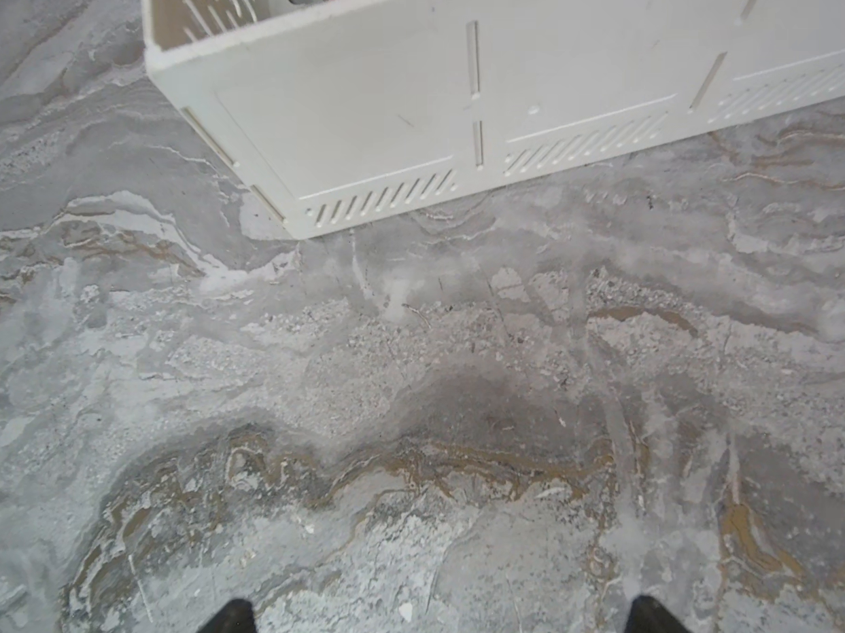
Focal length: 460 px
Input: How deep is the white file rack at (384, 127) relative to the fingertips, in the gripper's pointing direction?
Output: That'd be 101 mm.
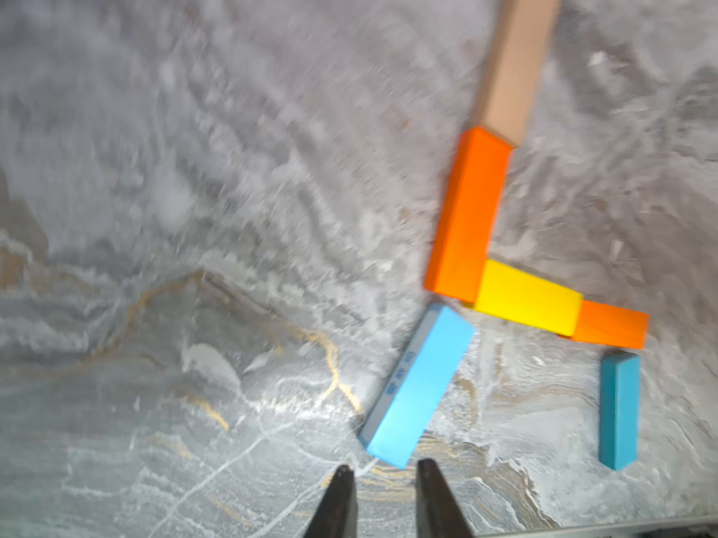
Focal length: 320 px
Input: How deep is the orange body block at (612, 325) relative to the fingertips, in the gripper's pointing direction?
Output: That'd be 143 mm.
